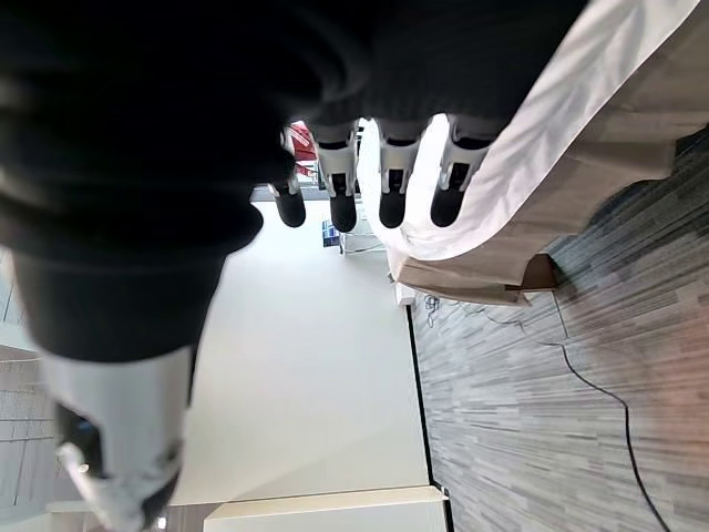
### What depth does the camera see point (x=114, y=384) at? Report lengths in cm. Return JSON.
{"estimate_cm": 6.1}

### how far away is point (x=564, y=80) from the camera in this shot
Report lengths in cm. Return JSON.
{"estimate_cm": 30.8}

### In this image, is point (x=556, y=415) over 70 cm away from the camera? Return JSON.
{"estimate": true}

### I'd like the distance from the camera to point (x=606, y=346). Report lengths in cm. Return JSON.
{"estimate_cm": 82.1}

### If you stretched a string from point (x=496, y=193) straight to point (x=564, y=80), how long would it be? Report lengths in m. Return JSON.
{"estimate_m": 0.160}

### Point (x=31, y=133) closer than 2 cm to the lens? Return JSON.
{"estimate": false}

